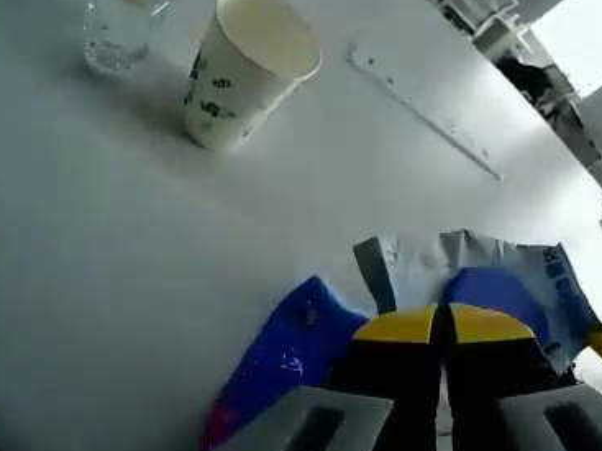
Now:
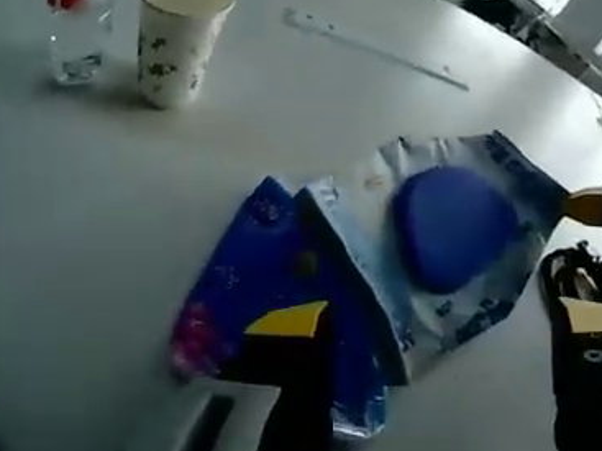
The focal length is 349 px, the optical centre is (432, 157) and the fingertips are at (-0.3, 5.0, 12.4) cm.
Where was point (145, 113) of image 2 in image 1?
[182, 145]
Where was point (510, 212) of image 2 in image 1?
[544, 329]
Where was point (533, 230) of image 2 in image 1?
[559, 352]
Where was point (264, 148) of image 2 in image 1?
[309, 227]
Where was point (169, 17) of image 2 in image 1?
[245, 62]
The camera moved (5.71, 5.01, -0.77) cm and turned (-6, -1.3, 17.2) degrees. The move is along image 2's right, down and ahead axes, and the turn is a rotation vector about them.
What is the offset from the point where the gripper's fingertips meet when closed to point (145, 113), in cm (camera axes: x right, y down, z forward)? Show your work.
Match in image 1: (182, 145)
Lens distortion: too large to triangulate
Depth by eye ~ 17.8 cm
Right of the camera ~ -20.0 cm
Down from the camera ~ -3.0 cm
From the fingertips = (right, down, depth) - fingertips = (-20.0, -3.0, 17.8) - (-0.3, 5.0, 12.4) = (-19.7, -8.0, 5.4) cm
If I closed now, would that point be between the fingertips? no
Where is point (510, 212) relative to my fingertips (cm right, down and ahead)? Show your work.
Match in image 1: (544, 329)
Lens distortion: too large to triangulate
Depth by eye ~ 25.8 cm
Right of the camera = (x - centre x) * depth / focal length = (510 - 432) * 25.8 / 349 = 5.8 cm
Down from the camera = (y - centre y) * depth / focal length = (212 - 157) * 25.8 / 349 = 4.1 cm
From the fingertips = (right, down, depth) - fingertips = (5.8, 4.1, 25.8) - (-0.3, 5.0, 12.4) = (6.1, -0.9, 13.4) cm
If I closed now, would that point be between the fingertips? no
